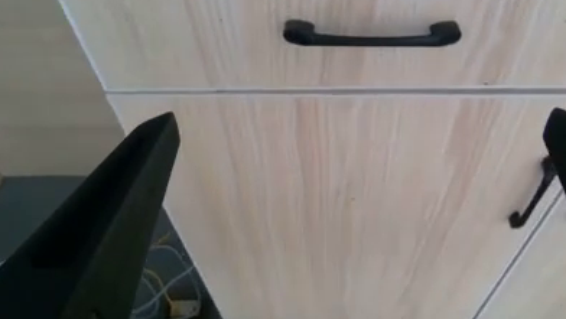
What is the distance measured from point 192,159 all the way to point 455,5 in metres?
0.287

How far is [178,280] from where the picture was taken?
1236 mm

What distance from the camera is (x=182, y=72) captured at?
39.1 centimetres

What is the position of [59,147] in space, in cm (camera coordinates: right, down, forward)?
(-59.1, -3.1, 134.0)

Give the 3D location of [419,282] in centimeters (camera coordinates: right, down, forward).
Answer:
(21.8, 19.6, 74.9)

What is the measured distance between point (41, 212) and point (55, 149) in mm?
184

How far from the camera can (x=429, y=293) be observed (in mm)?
791

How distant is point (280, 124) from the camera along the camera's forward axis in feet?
1.446

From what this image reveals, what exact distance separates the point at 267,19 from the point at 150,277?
103.7cm

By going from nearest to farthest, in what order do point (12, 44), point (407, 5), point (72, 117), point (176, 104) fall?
1. point (407, 5)
2. point (176, 104)
3. point (12, 44)
4. point (72, 117)

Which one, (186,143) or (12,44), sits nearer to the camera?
(186,143)

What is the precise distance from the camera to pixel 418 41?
0.342 meters

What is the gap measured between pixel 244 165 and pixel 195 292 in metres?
0.807

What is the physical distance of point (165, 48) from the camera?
0.370m

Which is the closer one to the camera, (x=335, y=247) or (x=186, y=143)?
(x=186, y=143)

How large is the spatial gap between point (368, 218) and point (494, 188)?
152 mm

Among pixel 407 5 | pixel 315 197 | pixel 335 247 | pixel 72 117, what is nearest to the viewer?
pixel 407 5

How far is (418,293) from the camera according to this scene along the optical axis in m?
0.792

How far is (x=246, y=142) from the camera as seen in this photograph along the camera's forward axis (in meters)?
0.463

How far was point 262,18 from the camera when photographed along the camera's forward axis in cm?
34.4

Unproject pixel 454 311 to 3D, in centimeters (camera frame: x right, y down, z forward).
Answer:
(31.5, 28.0, 85.9)

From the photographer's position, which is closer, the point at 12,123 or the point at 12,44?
the point at 12,44

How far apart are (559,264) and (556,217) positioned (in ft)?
0.518
